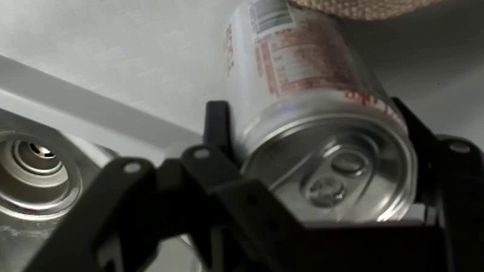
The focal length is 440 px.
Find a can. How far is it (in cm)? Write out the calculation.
Position in the image: (321, 144)
Edge pixels: (231, 117), (390, 100)
Span in the image = √((390 − 231)² + (117 − 100)²) = 160 px
True span ≈ 5.0 cm
Depth = focal length × true span ÷ span in the image = 440 × 5.0 ÷ 160 = 13.8 cm
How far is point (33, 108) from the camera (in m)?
0.223
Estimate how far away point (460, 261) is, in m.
0.075
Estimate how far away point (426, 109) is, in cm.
24.0
